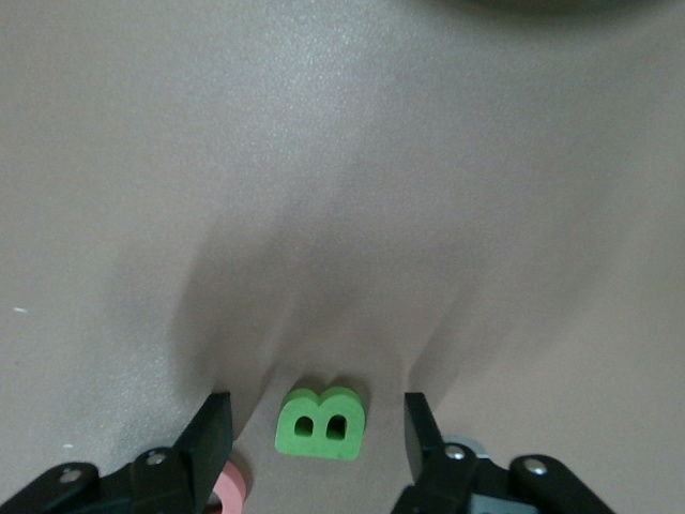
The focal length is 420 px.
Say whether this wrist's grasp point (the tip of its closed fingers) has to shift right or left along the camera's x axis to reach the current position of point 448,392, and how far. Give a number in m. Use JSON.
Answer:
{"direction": "right", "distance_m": 0.051}

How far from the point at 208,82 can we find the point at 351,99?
0.048m

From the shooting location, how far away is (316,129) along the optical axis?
14.0cm

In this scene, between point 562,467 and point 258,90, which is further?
point 258,90

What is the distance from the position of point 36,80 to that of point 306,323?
0.387 ft

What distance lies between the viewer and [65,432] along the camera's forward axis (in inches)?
5.79

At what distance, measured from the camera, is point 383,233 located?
147mm

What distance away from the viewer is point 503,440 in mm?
163

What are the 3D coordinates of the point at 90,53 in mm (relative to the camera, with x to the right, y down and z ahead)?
(-81, -66, 131)

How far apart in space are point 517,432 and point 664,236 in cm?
9.5

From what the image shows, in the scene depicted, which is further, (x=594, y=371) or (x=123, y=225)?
(x=594, y=371)

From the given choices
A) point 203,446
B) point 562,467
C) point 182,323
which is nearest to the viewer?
point 562,467

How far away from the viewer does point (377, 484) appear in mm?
161

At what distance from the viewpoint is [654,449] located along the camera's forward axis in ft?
0.559

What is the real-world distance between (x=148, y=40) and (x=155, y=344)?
10.2 centimetres

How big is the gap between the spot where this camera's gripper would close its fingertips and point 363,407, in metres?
0.022

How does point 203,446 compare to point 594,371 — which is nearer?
point 203,446

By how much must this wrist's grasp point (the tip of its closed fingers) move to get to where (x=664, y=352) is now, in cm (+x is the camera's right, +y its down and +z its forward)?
(13.9, -2.2, 0.1)

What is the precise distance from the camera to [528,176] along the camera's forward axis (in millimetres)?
149

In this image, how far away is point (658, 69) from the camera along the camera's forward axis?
147 mm

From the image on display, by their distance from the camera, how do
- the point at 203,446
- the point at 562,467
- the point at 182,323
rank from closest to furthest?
the point at 562,467 → the point at 203,446 → the point at 182,323

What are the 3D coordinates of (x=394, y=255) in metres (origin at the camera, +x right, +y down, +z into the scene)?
(0.018, -0.001, 0.149)

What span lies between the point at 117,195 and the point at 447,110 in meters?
0.116

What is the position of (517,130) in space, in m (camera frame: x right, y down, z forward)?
(0.061, -0.046, 0.146)

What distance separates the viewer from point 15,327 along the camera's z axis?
0.141 metres

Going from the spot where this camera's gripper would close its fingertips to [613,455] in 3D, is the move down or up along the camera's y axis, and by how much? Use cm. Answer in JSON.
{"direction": "down", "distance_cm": 2.2}

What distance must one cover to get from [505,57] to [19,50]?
15.8 centimetres
